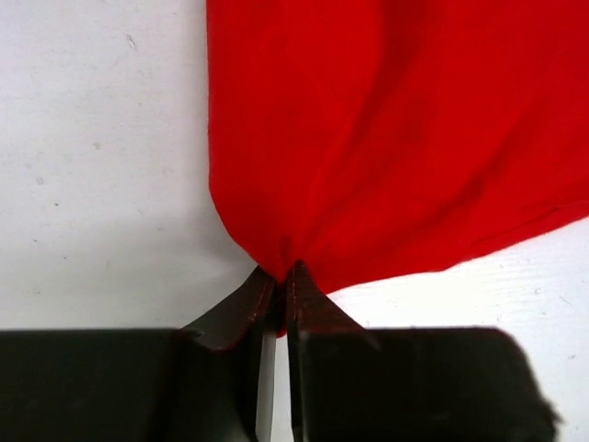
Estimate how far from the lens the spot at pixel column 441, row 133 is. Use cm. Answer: Around 14.1cm.
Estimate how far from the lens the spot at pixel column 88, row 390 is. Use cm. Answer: Around 3.0cm.
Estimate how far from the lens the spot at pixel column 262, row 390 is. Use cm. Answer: Around 8.1cm.
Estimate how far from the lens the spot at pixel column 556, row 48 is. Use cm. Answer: Around 13.7cm.
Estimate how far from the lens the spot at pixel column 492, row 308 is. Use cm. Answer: Around 16.4cm.
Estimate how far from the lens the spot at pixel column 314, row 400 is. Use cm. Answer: Around 3.1cm.
